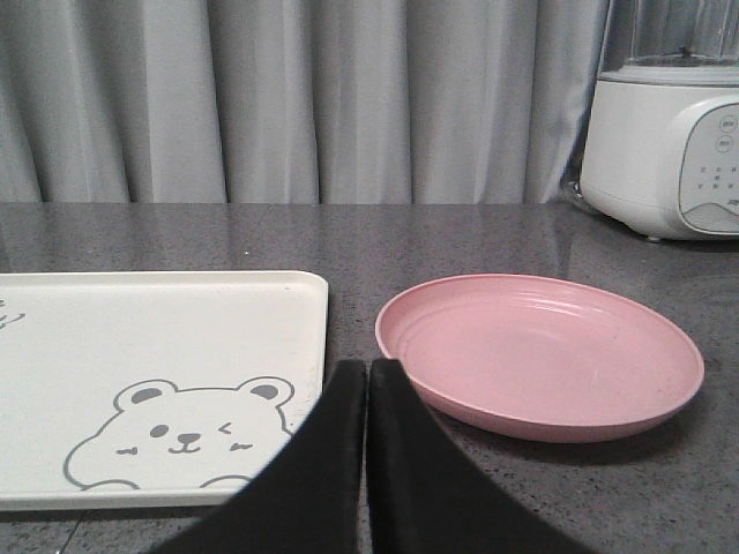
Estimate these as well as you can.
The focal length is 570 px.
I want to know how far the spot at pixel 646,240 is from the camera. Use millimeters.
I'd say 638 millimeters.

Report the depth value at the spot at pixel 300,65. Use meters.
Roughly 0.721 meters from the viewpoint.

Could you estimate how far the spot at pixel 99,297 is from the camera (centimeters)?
47.4 centimeters, roughly.

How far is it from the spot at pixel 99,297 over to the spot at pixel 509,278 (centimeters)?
It comes to 33.5 centimeters.

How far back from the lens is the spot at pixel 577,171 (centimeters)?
It's about 76.1 centimeters away.

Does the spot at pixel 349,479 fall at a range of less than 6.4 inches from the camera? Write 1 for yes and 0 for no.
1

